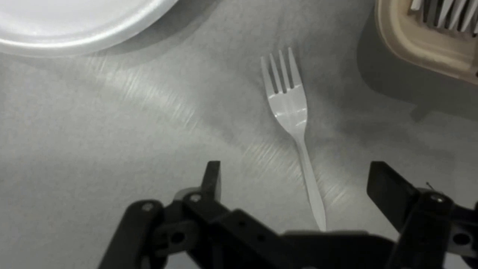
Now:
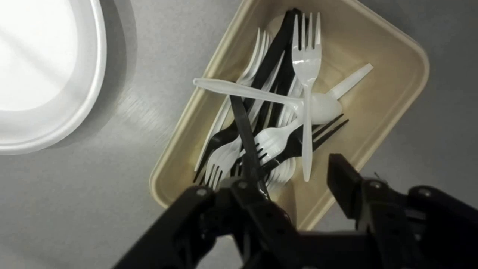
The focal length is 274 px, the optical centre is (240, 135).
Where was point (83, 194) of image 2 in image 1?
[218, 111]
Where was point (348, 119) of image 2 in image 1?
out of view
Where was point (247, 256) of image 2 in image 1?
on the gripper
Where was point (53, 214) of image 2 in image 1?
[178, 156]
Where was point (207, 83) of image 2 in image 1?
out of view
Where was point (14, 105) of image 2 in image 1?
out of view
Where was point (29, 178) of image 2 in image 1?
[134, 102]
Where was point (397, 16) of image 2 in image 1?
out of view
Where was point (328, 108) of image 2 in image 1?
out of view
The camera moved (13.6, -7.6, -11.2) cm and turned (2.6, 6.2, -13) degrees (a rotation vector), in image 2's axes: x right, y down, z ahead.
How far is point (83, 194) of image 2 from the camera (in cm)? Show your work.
Same point in image 1: (218, 111)
Lens distortion: small
Without the rotation = (218, 111) rotated by (-2.6, -6.2, 13) degrees = (193, 115)
Parallax in x = 193 - 83 = 110 px
Pixels from centre = 193 - 240 = -47 px
Depth = (focal length · move right - pixels from centre · move ahead) / parallax = (274 · 13.6 - (-47) · (-11.2)) / 110 = (3726.4 - 526.4) / 110 = 3200 / 110 = 29.1 cm
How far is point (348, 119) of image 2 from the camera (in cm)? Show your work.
Same point in image 1: out of view, so can't triangulate
Estimated depth ≈ 24.4 cm
